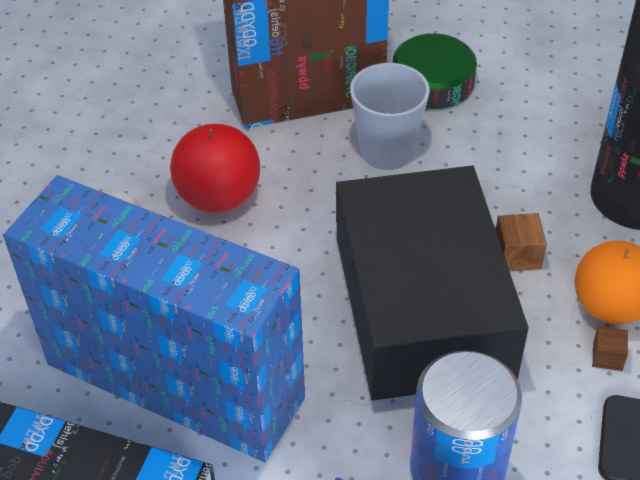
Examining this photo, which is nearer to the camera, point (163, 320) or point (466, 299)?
point (163, 320)

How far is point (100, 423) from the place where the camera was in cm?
90.7

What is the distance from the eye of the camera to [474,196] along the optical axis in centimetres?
96.1

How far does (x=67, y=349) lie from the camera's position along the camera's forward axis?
905mm

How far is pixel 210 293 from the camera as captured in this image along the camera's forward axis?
0.779 metres

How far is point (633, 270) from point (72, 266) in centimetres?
44.7

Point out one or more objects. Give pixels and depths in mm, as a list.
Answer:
- cup (388,96): 1087 mm

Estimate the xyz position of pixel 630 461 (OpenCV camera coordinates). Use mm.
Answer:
(239, 170, 869)

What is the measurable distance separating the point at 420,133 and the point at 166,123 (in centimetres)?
25.4

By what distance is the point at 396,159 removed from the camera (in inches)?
42.31

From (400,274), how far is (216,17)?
46.8 centimetres

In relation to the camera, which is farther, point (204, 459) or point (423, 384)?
point (204, 459)

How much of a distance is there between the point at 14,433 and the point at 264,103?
41.3cm

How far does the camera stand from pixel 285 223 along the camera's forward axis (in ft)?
3.427

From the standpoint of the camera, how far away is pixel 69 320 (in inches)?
34.09

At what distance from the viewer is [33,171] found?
1093 mm

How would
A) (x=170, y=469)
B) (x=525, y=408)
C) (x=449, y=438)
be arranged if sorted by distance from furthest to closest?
1. (x=525, y=408)
2. (x=170, y=469)
3. (x=449, y=438)

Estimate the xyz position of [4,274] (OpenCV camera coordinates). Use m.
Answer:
(-0.282, 0.031, 1.010)
